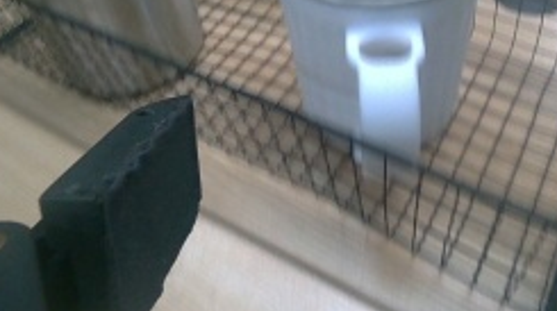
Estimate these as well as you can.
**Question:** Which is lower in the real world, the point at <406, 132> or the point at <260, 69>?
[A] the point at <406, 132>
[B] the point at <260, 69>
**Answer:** B

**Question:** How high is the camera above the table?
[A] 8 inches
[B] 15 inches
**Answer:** A

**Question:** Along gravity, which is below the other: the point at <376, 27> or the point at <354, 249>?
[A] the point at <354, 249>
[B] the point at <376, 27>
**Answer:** A

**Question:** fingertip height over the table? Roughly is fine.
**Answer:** 5 inches

